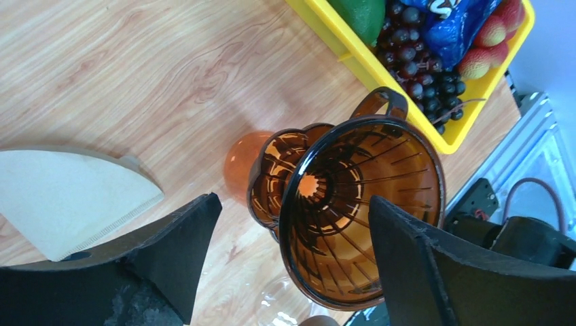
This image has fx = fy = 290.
- how far away is the yellow tray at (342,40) from the camera in this shot
Use centimeters. Digits only.
= 30.2
- In which lateral direction, left or right, does the yellow tray sit relative to the gripper?
= right
